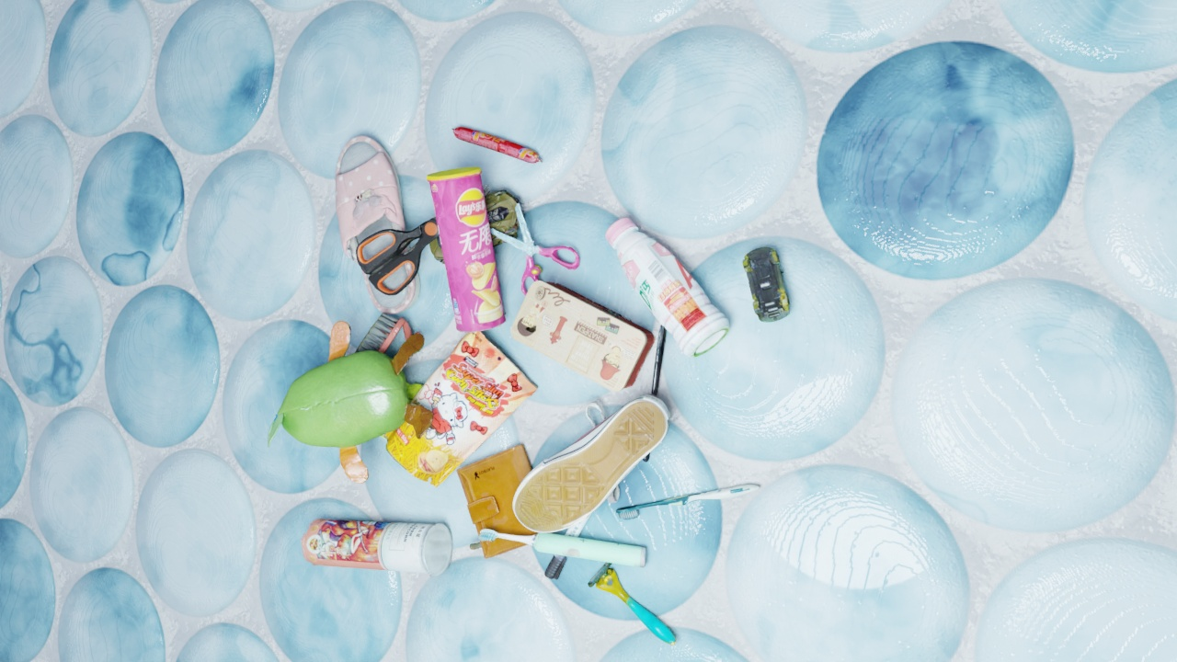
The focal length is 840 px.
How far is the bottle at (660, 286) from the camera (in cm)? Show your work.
Opposite edges: (613, 223), (714, 346)
Physical size across the line of sight ≈ 19.9 cm
Apparent size = √((714 - 613)² + (346 - 223)²) = 159 px
Distance = focal length · physical size / apparent size = 840 · 19.9 / 159 = 105.1 cm
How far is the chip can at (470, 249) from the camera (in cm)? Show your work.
Opposite edges: (453, 169), (481, 331)
Physical size across the line of sight ≈ 21.9 cm
Apparent size = √((481 - 453)² + (331 - 169)²) = 164 px
Distance = focal length · physical size / apparent size = 840 · 21.9 / 164 = 112.2 cm
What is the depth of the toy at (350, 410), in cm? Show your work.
Opposite edges: (420, 333), (349, 479)
Physical size across the line of sight ≈ 22.3 cm
Apparent size = √((420 - 349)² + (479 - 333)²) = 162 px
Distance = focal length · physical size / apparent size = 840 · 22.3 / 162 = 115.6 cm
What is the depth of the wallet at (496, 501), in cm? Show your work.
Opposite edges: (489, 456), (520, 547)
Physical size across the line of sight ≈ 13.2 cm
Apparent size = √((520 - 489)² + (547 - 456)²) = 96 px
Distance = focal length · physical size / apparent size = 840 · 13.2 / 96 = 115.5 cm
